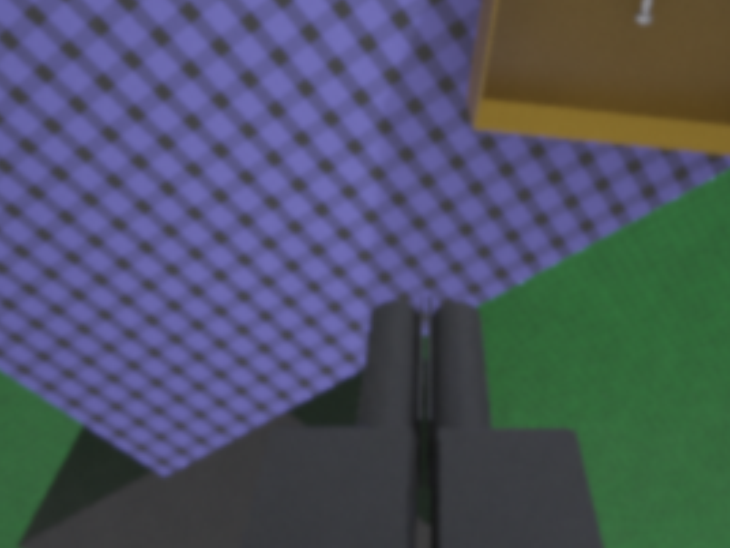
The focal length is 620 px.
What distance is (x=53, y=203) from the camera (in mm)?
476

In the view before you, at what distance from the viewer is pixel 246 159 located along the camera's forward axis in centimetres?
44.4

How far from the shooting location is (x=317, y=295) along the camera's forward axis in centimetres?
51.3

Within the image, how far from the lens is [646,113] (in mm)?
398

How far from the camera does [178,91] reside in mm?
417

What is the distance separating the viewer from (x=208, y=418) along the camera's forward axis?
23.92 inches

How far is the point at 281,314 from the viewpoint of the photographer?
527 millimetres

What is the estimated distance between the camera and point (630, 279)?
1.548 m

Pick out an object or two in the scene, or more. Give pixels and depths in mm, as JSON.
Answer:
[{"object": "bin", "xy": [723, 1], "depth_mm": 351}]
